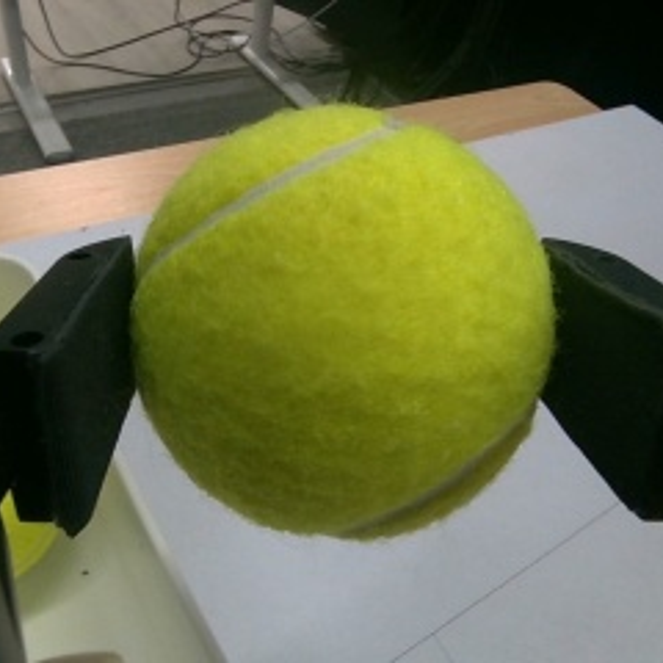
width across the fuzzy yellow tennis ball at (346, 319)	66 millimetres
lens-to-fuzzy yellow tennis ball at (346, 319) distance	78 millimetres
